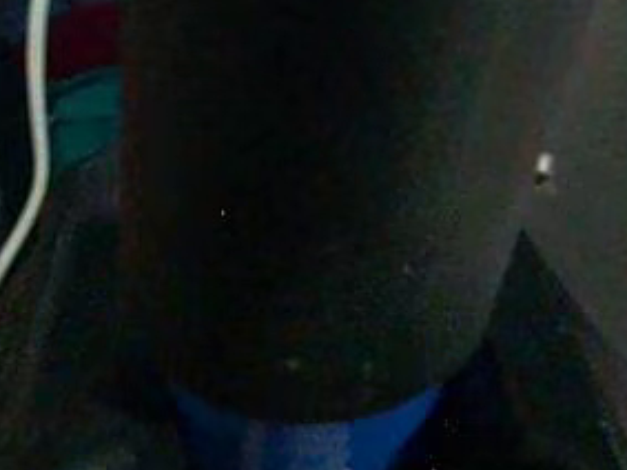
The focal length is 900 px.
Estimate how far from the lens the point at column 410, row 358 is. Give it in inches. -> 2.3 in.
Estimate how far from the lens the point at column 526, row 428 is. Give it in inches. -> 2.5 in.
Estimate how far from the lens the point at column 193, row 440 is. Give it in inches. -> 2.5 in.
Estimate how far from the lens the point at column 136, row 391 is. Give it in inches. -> 2.4 in.
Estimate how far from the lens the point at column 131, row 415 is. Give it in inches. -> 2.4 in.
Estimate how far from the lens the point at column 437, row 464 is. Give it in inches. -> 2.8 in.
